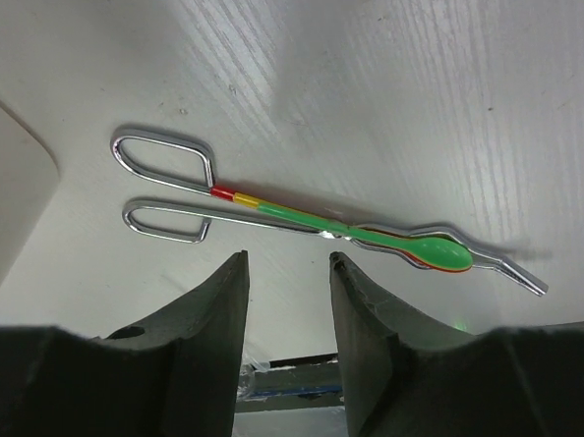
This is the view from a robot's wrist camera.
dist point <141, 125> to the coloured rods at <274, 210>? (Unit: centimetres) 7.3 cm.
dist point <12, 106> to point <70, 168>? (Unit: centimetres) 3.7 cm.
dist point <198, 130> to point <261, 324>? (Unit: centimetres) 19.0 cm.
